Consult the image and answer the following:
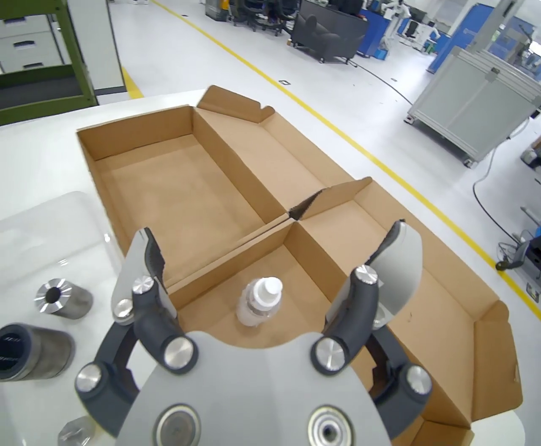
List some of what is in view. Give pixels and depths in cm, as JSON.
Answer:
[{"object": "cardboard box", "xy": [423, 320], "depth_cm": 26.3}, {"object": "white bottle", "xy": [258, 302], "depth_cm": 18.1}, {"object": "metal sleeves", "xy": [64, 297], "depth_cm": 20.7}]

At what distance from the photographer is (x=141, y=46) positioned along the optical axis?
211.5 cm

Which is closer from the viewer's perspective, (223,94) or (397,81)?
(223,94)

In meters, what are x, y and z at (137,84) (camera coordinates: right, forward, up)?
(-1.067, 1.650, 1.115)

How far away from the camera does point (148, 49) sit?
6.856ft

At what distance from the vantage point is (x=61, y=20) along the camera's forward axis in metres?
0.536

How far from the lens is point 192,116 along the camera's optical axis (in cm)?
42.0

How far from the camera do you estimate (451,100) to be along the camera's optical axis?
1751 millimetres

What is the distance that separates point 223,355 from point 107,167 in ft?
1.430

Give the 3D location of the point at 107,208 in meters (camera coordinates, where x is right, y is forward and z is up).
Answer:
(-0.210, 0.268, 0.011)

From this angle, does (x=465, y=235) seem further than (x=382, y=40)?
No

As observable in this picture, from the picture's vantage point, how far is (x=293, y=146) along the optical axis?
1.662 ft

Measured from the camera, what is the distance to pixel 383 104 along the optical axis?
2314 millimetres

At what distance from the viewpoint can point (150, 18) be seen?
2713 mm

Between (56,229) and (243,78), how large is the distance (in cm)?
227.3

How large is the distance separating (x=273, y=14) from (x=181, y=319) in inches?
175.26

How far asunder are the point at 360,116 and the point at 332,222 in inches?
84.44

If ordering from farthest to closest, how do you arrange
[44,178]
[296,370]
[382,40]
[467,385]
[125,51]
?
[382,40], [125,51], [44,178], [467,385], [296,370]
